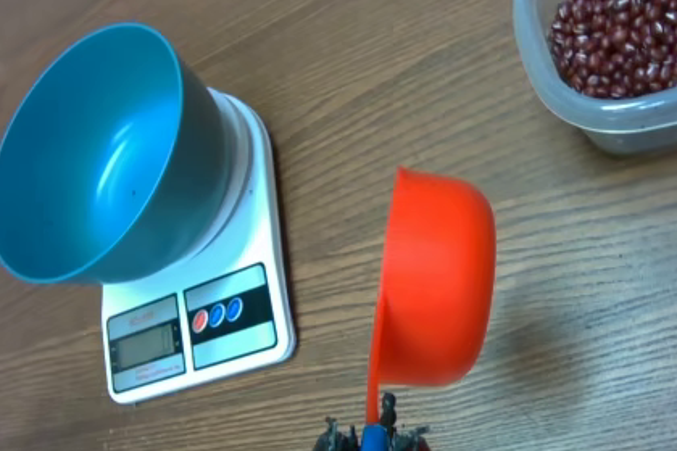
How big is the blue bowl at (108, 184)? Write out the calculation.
Actual span ≈ 16.1 cm
Opposite edges: (7, 268), (196, 79)
Span in pixels = sqrt((196 - 7)^2 + (268 - 79)^2) = 267 px
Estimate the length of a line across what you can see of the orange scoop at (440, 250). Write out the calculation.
Actual span ≈ 5.9 cm
Opposite edges: (422, 386), (451, 177)
Span in pixels = sqrt((451 - 422)^2 + (386 - 177)^2) = 211 px
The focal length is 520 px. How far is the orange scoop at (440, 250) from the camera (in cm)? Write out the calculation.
Distance from the camera = focal length * actual span / span in pixels = 520 * 5.9 / 211 = 14.5 cm
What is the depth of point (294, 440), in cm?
31.4
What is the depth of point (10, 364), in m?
0.445
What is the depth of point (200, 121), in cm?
29.5
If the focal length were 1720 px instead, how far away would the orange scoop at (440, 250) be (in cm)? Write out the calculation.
Distance from the camera = focal length * actual span / span in pixels = 1720 * 5.9 / 211 = 48.1 cm
